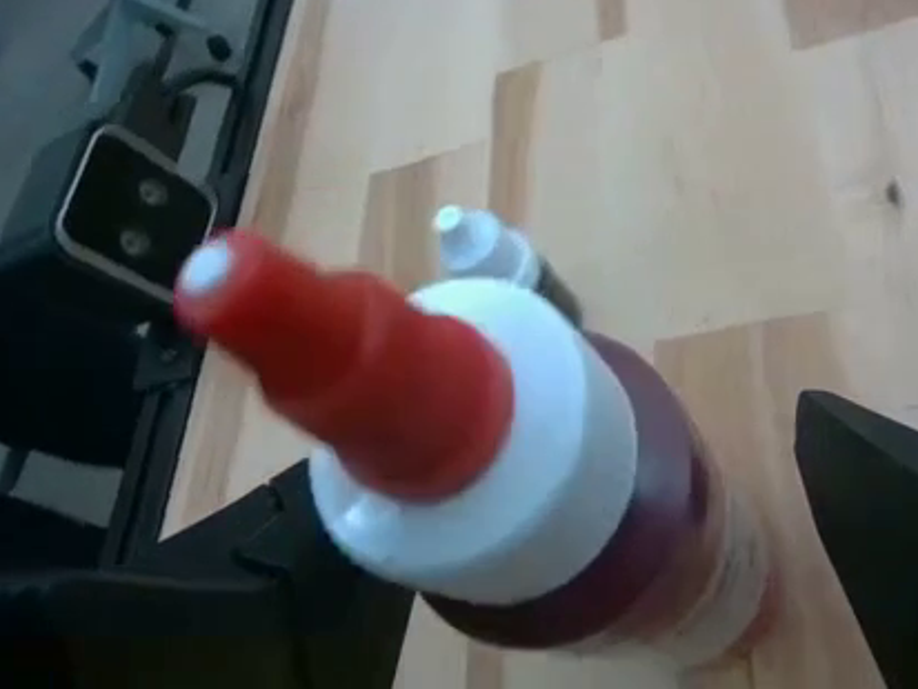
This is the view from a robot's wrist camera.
Prompt: Figure out the distance from the fingertips to the small bottle located at [525, 492]. Answer in centimetres.
Response: 5.1 centimeters

